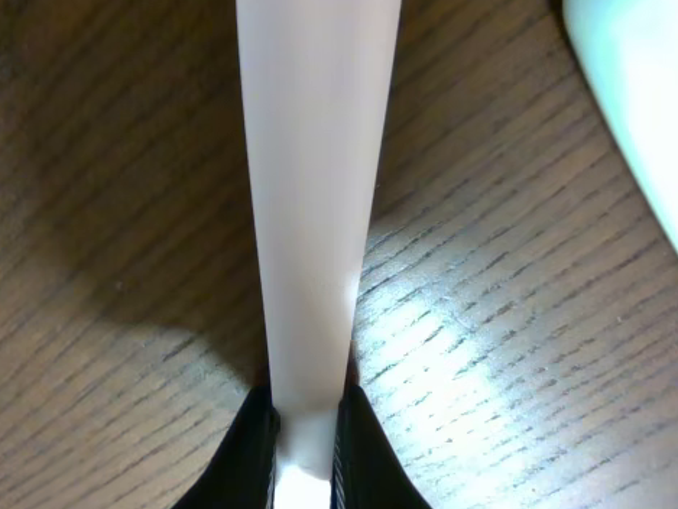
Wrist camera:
(1) Is the point at (143, 107) nearer to the point the photo was taken from than the point at (479, 398)? Return a boolean.
Solution: True
(2) Depth estimate for the point at (528, 142), please.
Solution: 7.6 cm.
(3) distance from camera to the point at (16, 101)?
Solution: 6.8 cm.
(4) Let me check the distance from the point at (16, 101) to the point at (284, 145).
Solution: 4.2 cm.
(5) Can you estimate how far the point at (528, 142) is from the point at (479, 398)?
Solution: 5.2 cm.
(6) what's the real distance the point at (424, 26) to the point at (511, 96)
Solution: 1.7 cm.
(7) What depth does the camera see the point at (424, 26) at?
Solution: 6.8 cm.
(8) Can you tell how far the point at (511, 96) is from the camera?
Solution: 7.3 cm.
